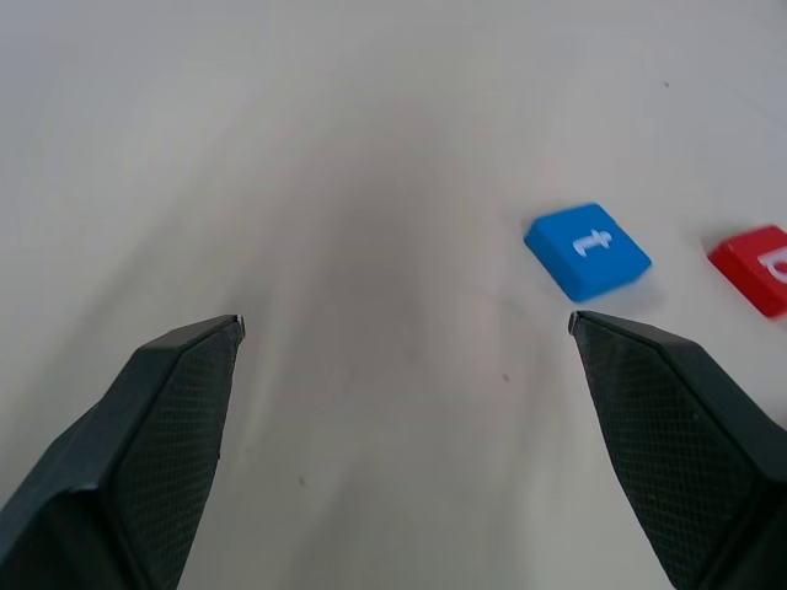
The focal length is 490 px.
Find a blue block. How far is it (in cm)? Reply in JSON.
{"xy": [588, 255], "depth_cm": 16.4}
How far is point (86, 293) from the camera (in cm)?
13.9
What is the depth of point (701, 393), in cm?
6.5
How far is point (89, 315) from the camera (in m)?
0.135
